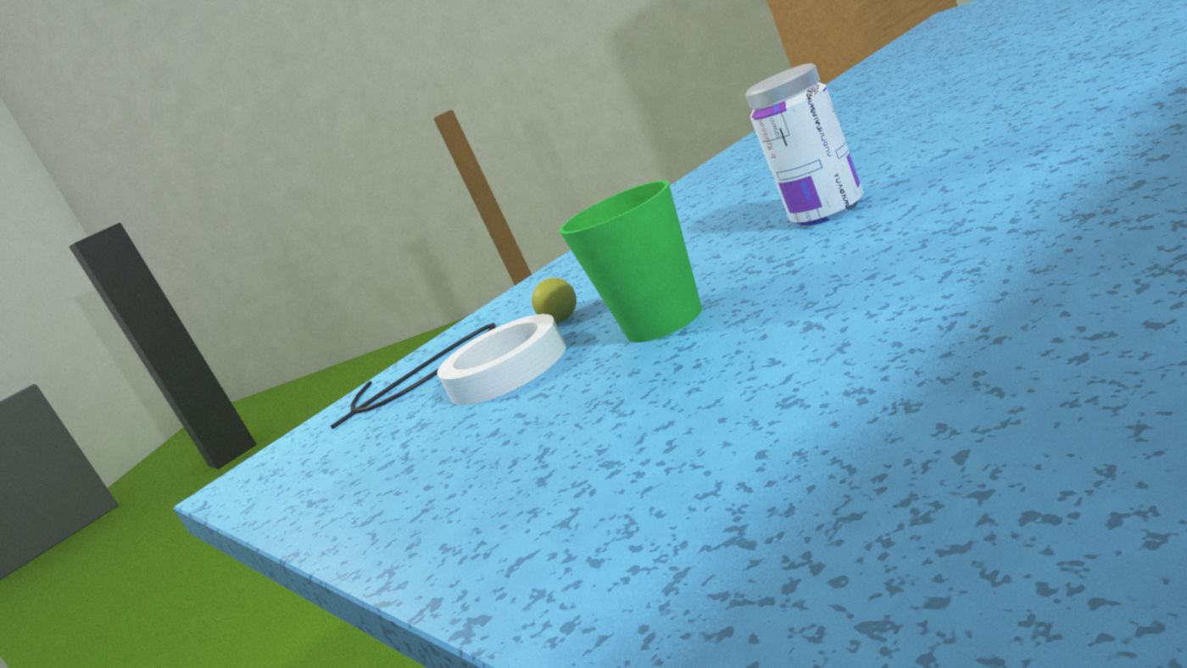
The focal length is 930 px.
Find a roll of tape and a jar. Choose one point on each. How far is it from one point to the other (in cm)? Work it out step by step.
Roll of tape: at (505, 367), depth ≈ 70.3 cm
Jar: at (805, 146), depth ≈ 73.2 cm
Offset in the image plane ≈ 29.1 cm
Depth offset = 73.2 − 70.3 = 2.9 cm
Total distance = √(offset in the image plane² + depth offset²) = √(29.1² + 2.9²) = 29.2 cm
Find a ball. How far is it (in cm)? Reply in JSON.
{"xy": [554, 298], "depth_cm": 79.9}
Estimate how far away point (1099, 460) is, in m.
0.346
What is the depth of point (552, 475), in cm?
53.8
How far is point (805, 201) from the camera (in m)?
0.751
